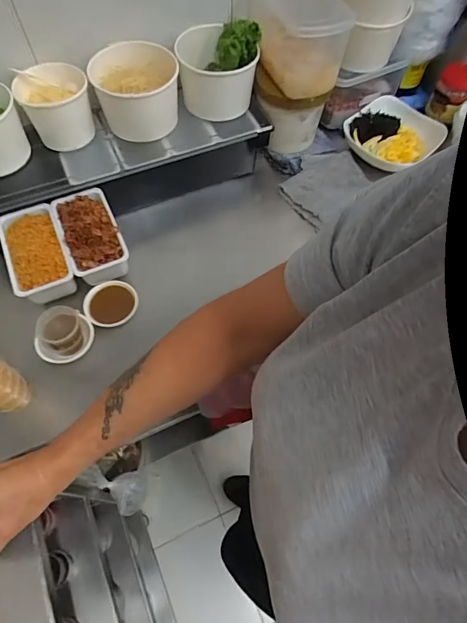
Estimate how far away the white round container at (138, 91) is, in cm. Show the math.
Opposite edges: (132, 41), (132, 142)
True span ≈ 15.2 cm
Apparent span = 142 - 41 = 101 px
Focal length ≈ 400 px
Depth = focal length * true span / apparent span = 400 * 15.2 / 101 = 60.2 cm
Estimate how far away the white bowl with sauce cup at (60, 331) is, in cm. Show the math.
Opposite edges: (34, 335), (94, 335)
True span ≈ 7.9 cm
Apparent span = 94 - 34 = 60 px
Depth = focal length * true span / apparent span = 400 * 7.9 / 60 = 52.7 cm
